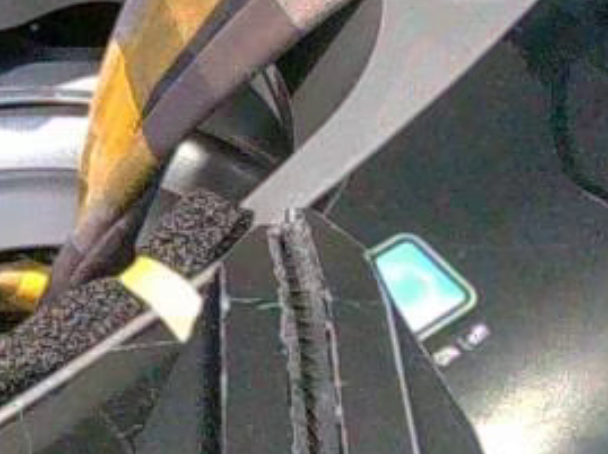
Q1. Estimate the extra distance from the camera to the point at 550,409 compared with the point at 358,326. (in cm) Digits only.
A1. 4.6

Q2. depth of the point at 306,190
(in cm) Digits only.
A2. 15.8

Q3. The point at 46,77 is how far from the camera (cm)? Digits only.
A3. 44.6

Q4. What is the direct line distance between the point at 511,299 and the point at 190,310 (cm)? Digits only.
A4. 5.0

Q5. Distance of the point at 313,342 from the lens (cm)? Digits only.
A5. 8.7

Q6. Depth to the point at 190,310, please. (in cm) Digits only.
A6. 12.7

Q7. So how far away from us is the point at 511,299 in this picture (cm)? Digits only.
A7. 14.6

